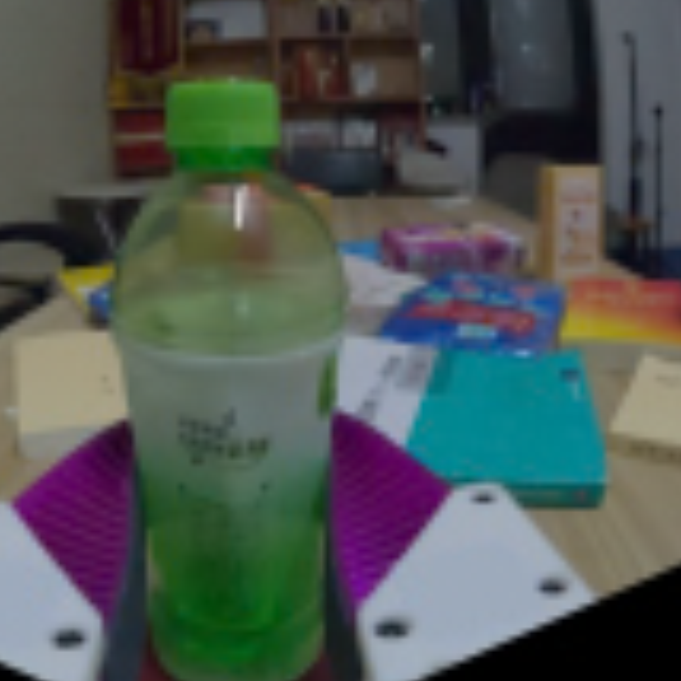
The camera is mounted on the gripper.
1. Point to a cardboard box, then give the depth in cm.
556,213, 67 cm
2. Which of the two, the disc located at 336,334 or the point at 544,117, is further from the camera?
I'd need a view that shows the disc, and this one doesn't.
